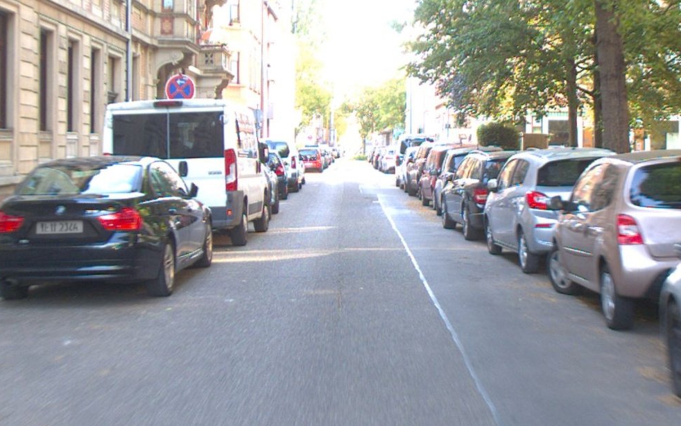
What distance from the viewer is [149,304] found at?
1106 centimetres

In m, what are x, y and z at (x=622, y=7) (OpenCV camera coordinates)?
(7.06, -4.90, 27.62)

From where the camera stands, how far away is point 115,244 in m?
10.8

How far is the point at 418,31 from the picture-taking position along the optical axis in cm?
3987

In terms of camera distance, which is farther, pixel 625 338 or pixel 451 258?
pixel 451 258

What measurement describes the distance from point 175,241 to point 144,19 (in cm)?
2277

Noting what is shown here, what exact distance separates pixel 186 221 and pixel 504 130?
121 ft

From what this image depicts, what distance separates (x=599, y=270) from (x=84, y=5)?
18.2 meters

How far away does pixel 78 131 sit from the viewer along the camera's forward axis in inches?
1014

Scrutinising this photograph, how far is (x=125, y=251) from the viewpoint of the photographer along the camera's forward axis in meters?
10.9

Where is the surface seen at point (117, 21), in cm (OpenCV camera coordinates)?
(-585, -481, 2943)

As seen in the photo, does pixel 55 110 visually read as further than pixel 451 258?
Yes

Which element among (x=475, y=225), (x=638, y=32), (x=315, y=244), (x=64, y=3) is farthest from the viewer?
(x=638, y=32)

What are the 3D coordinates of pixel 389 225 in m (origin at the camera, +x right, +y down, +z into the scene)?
(0.95, 0.23, 21.68)

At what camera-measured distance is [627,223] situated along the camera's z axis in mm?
9586

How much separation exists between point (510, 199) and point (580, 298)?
11.7 feet

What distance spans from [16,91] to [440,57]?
20.1 meters

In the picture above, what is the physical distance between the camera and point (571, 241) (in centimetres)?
1179

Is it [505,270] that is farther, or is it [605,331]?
[505,270]

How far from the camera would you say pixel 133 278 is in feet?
37.2

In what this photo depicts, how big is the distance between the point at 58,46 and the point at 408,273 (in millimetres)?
12813

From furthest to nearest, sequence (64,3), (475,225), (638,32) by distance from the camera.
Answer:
1. (638,32)
2. (64,3)
3. (475,225)

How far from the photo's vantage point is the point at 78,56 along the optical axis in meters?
25.8
